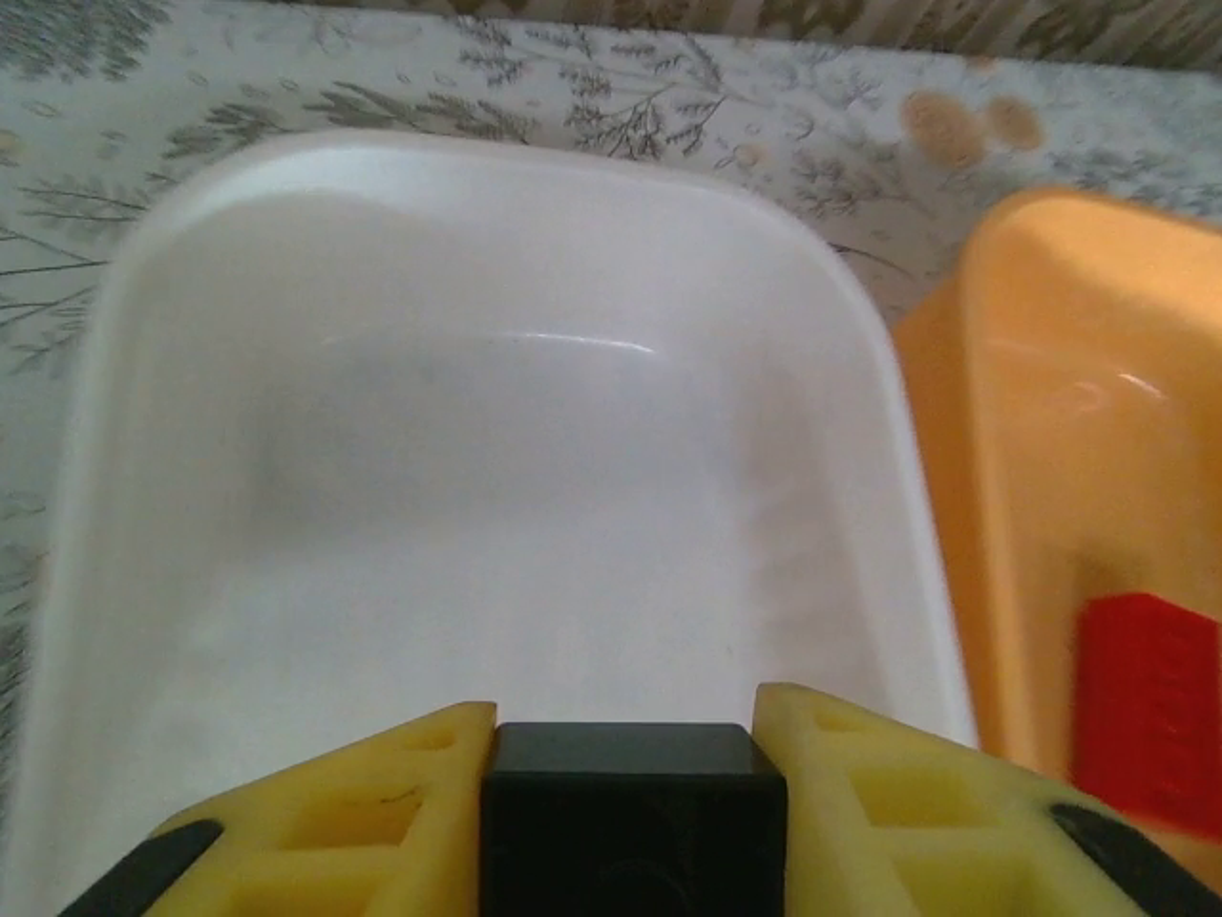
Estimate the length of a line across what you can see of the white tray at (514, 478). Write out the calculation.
Physical size ≈ 16.6 cm
Edges: (49, 548), (901, 390)
Size in pixels = √((901 − 49)² + (548 − 390)²) = 867 px
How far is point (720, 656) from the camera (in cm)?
20.4
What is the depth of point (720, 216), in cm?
17.5
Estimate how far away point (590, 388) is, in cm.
21.7
